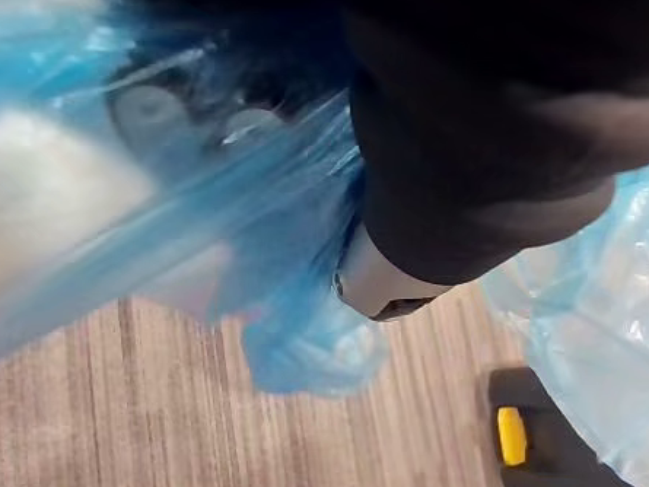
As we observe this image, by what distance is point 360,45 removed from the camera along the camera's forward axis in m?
0.07

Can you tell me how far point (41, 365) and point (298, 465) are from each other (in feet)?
1.29

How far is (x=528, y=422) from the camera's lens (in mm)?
977

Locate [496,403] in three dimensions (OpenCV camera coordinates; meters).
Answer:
(0.410, 0.381, 1.026)

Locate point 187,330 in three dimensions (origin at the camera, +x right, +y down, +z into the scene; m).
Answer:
(-0.188, 0.119, 0.632)

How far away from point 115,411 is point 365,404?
0.42 m

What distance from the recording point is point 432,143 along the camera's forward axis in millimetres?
73

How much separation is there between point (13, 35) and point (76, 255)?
0.06m

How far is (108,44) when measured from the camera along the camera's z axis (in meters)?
0.10

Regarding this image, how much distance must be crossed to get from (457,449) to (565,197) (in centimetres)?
102.0

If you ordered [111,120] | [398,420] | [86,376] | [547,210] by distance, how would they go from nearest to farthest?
[547,210] < [111,120] < [86,376] < [398,420]

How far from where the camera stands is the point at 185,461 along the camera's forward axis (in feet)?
2.00

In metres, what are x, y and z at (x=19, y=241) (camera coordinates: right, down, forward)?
(-0.082, -0.001, 0.127)

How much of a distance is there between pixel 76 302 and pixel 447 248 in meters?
0.12

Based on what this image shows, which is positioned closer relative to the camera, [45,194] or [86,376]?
[45,194]

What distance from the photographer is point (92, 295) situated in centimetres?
15.1

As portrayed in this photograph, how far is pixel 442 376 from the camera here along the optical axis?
3.136 ft

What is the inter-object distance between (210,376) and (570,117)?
65.0 centimetres

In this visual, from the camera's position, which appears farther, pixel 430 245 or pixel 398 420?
pixel 398 420

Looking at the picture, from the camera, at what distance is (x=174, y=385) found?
61.2cm

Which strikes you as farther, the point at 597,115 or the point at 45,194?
the point at 45,194

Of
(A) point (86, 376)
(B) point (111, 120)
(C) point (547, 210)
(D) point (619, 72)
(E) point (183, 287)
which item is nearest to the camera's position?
(D) point (619, 72)

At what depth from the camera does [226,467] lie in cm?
64.0
